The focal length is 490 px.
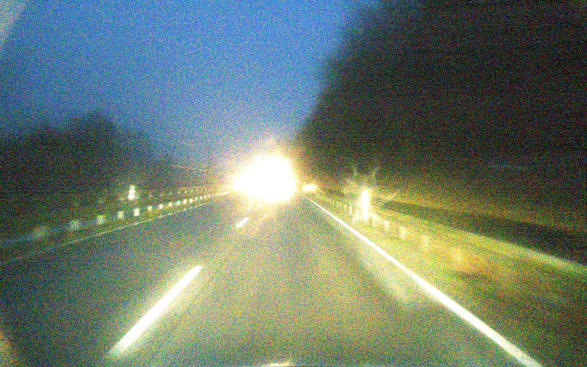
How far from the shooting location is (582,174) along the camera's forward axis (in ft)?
30.0

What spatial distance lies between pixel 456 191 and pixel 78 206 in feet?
35.2

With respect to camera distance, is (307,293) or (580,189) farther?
(580,189)

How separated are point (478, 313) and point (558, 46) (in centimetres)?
913

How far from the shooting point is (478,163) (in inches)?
576

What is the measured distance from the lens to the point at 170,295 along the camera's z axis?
6353 millimetres

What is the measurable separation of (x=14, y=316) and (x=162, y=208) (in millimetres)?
18832

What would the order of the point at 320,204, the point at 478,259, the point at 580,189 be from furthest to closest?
the point at 320,204 > the point at 478,259 > the point at 580,189

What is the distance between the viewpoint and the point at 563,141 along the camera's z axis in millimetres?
11864

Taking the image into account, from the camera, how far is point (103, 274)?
769 cm

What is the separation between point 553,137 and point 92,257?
1106 cm

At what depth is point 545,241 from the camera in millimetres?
8156

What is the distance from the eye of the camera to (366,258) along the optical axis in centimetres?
936

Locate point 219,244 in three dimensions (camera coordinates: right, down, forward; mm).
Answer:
(-1829, 1408, 11375)

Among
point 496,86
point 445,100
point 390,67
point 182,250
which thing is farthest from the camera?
point 390,67

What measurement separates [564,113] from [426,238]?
436cm

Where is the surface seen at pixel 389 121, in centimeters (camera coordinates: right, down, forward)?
(559, -345, 3010)

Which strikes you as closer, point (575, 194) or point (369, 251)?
point (575, 194)

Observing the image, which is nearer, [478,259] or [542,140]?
[478,259]

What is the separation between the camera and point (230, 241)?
39.4ft

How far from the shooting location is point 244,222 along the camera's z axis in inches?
671

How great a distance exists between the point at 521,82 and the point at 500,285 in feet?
27.4

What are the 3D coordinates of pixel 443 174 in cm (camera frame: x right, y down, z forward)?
(489, -20, 1659)
